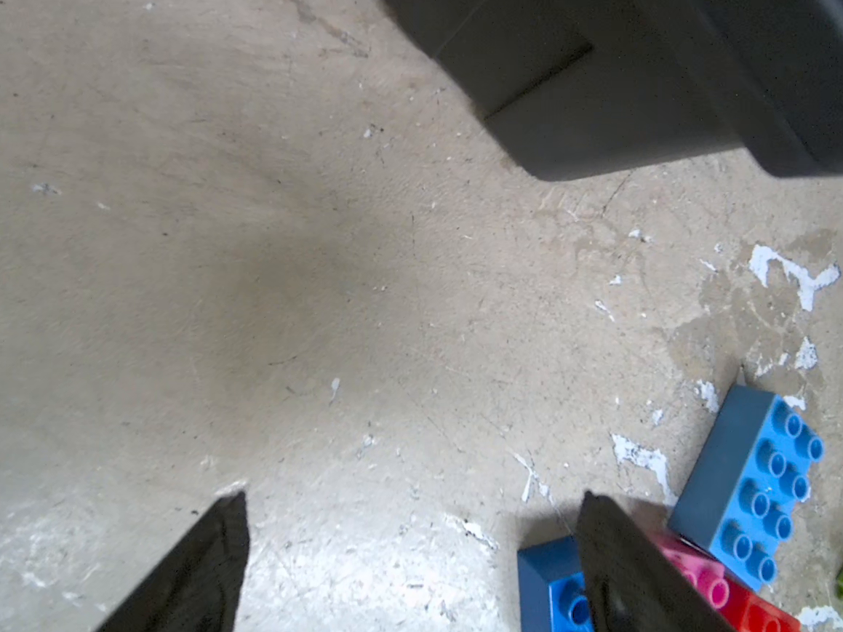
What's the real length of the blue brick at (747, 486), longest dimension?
approximately 6.1 cm
